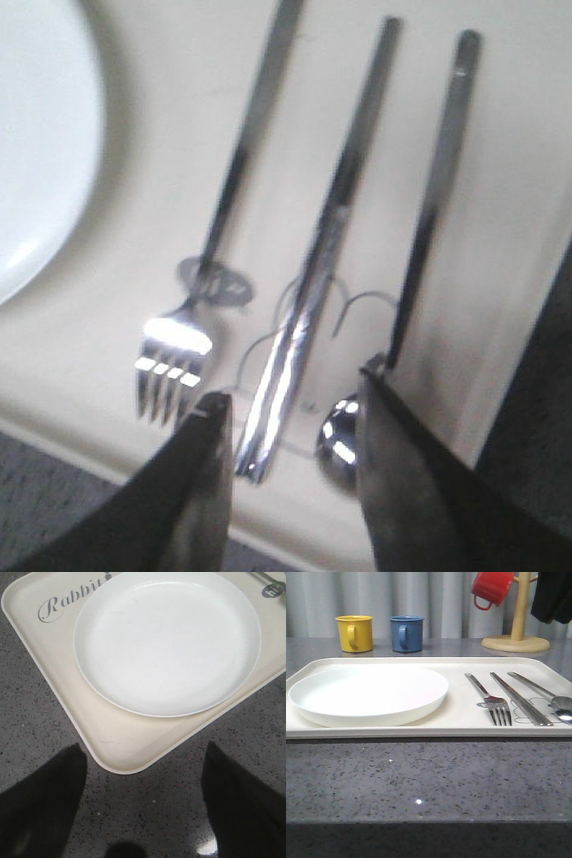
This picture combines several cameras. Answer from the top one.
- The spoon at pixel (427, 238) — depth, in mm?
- About 223 mm.
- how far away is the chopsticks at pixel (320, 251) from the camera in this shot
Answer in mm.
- About 227 mm.
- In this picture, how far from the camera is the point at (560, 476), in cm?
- About 22.0 cm.
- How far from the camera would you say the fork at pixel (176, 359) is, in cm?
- About 23.1 cm.
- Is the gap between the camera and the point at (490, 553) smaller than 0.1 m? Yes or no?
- Yes.
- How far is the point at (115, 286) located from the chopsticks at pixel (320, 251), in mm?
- About 83 mm.
